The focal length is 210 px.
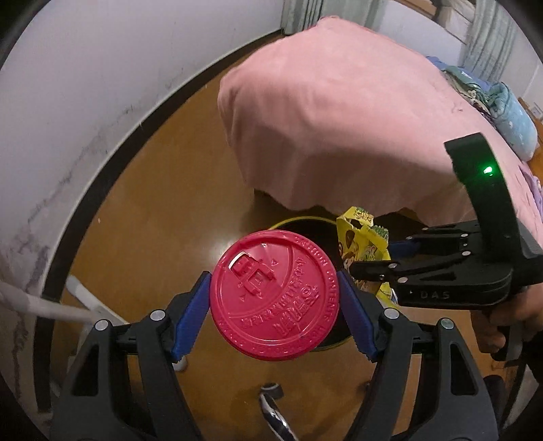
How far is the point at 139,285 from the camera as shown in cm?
49.3

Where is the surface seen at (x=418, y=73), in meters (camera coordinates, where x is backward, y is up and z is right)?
(-0.655, 0.742, 0.746)

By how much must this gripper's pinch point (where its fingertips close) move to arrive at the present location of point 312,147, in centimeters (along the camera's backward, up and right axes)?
(-18.5, 15.0, 6.4)

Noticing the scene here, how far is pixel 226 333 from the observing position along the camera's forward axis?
0.312 feet

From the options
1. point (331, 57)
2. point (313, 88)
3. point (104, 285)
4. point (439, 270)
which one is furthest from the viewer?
point (104, 285)

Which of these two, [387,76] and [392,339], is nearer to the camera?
[392,339]

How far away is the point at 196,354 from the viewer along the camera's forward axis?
435 millimetres

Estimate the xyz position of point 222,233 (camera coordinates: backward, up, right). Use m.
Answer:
(-0.597, -0.039, -0.143)

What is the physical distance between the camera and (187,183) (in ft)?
2.184

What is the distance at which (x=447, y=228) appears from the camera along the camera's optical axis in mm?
152

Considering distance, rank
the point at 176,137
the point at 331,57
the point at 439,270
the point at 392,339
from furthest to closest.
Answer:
the point at 176,137 → the point at 331,57 → the point at 439,270 → the point at 392,339

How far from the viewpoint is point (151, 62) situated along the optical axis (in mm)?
546

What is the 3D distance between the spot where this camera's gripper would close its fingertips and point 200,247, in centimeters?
48.6

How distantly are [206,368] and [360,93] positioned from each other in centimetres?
72.1

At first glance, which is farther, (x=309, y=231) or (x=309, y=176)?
(x=309, y=231)

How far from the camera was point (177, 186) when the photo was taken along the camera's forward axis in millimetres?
655

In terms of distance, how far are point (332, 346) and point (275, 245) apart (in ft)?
0.851

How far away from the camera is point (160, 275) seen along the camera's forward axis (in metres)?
0.517

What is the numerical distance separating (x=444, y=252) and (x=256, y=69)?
0.402 m

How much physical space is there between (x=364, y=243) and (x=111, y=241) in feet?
2.328

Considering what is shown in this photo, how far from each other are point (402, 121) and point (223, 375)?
2.267ft

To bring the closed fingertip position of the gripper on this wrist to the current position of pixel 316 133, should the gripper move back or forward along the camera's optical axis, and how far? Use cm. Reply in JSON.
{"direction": "forward", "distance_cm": 17.1}

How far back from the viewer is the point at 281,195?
0.444 meters

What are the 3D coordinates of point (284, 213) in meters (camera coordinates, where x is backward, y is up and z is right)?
(-0.647, 0.019, 0.041)

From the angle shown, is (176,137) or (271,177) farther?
(176,137)

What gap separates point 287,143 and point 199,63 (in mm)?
982

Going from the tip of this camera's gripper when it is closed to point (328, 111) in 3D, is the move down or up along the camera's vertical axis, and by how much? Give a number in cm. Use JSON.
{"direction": "up", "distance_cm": 20.7}
